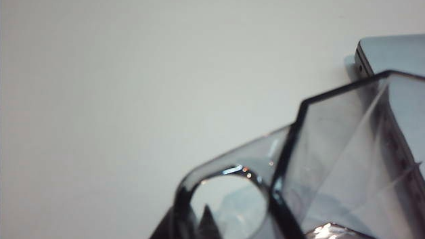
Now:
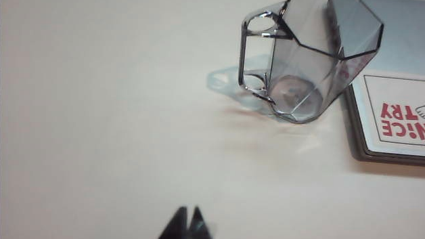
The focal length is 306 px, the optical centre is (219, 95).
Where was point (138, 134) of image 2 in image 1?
out of view
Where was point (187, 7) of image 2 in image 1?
[131, 94]
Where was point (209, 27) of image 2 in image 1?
[165, 127]
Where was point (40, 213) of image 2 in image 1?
out of view
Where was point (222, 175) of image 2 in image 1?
out of view
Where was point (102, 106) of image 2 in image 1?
out of view
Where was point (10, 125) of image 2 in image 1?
out of view
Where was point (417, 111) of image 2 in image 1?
out of view
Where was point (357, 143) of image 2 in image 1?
out of view
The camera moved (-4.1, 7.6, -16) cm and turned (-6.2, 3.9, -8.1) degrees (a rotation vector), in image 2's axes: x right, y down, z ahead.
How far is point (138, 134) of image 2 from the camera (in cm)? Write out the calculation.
In image 1: out of view, so can't triangulate
Depth by eye ≈ 28.5 cm
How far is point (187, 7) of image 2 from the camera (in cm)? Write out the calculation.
In image 1: (131, 94)
Lens distortion: small
Corrected for the turn = (131, 94) rotated by (6.2, -3.9, 8.1) degrees = (111, 46)
Parallax in x = 111 - 187 = -76 px
Pixels from centre = 111 - 219 = -108 px
Depth = (focal length × move right - pixels from centre × move ahead) / parallax = (306 × (-4.1) - (-108) × (-16)) / (-76) = (-1254.6 - 1728) / (-76) = -2982.6 / (-76) = 39.2 cm
